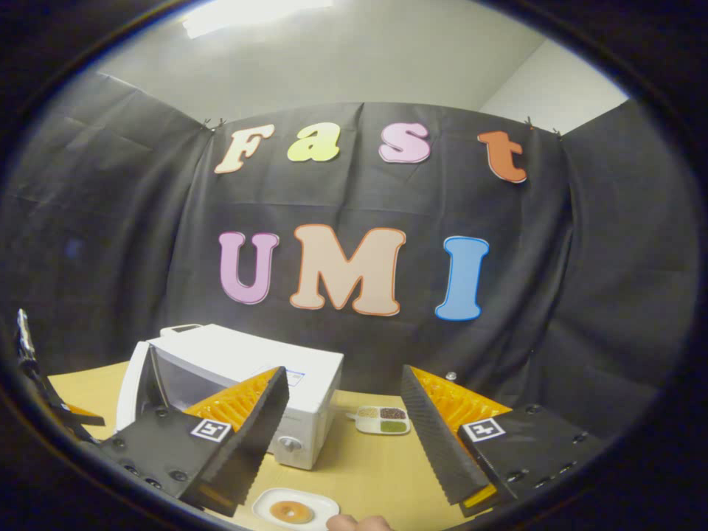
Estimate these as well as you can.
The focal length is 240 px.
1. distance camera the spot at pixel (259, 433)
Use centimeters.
7.6
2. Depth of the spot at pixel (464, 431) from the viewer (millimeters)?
62
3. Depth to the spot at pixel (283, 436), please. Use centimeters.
29.4
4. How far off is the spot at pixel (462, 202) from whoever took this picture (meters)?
0.753
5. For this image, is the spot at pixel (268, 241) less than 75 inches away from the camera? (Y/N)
Y
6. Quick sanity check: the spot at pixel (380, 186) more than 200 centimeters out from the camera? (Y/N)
N
